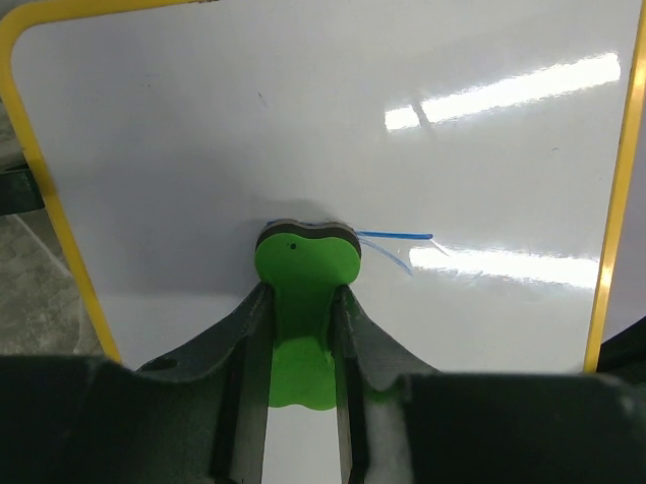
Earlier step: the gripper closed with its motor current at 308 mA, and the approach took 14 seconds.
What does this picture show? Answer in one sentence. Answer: It shows a gripper pressing a green eraser onto a yellow-framed whiteboard near some blue marks.
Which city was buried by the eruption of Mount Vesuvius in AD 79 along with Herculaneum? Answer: Pompeii was buried along with Herculaneum in that eruption.
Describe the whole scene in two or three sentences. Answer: A dark two-fingered gripper holds a green eraser with a dark felt-like pad against a shiny whiteboard with a yellow frame. A few blue marks can be seen on the board beside the eraser, and bright light reflects off its surface. A grey floor or surface shows at the left edge.
Which is farther out, the spot at pixel x=524, y=255 or the green eraser @ x=306, y=257? Answer: The more distant is the spot at pixel x=524, y=255.
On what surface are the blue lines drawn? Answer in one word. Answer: Whiteboard
How distant is the green eraser @ x=306, y=257 from the spot at pixel x=555, y=157? Answer: Estimated: 99 mm.
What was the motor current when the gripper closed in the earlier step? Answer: The motor current was 308 mA when the gripper closed.
